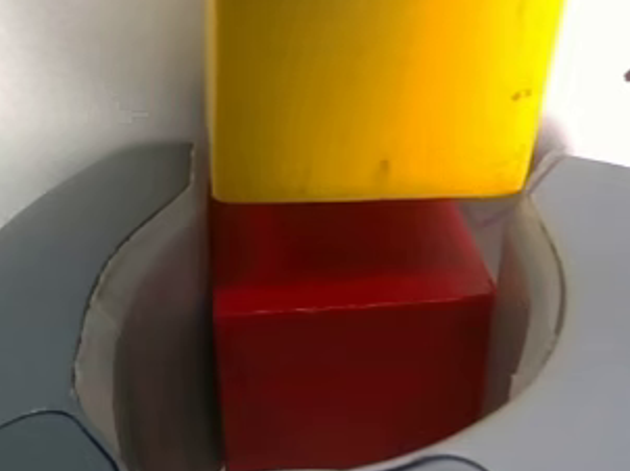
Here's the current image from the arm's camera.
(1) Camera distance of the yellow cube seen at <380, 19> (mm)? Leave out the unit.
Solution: 89
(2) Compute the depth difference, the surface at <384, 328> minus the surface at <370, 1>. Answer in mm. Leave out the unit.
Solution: 21
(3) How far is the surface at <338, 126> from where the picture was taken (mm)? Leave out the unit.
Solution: 94
